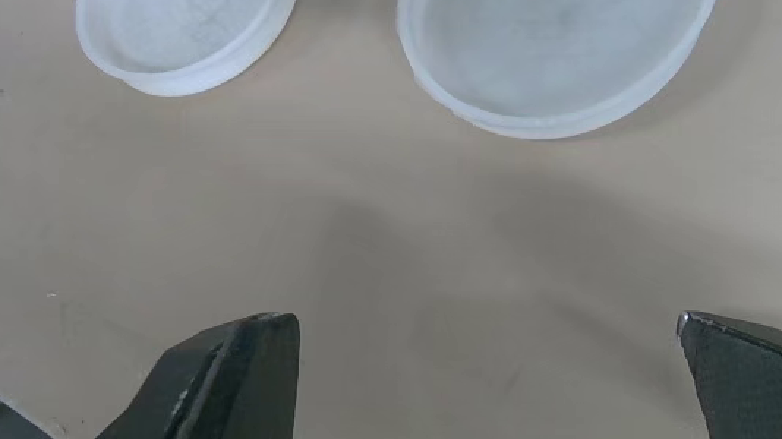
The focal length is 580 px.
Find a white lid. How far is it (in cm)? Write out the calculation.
Position in the image: (542, 31)
Edges: (399, 32), (700, 32)
Size in the image = 700 − 399 = 301 px
True size ≈ 6.6 cm
Depth = focal length × true size / size in the image = 580 × 6.6 / 301 = 12.7 cm
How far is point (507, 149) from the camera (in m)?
0.123
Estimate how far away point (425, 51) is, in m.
0.133
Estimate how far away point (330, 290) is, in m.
0.126
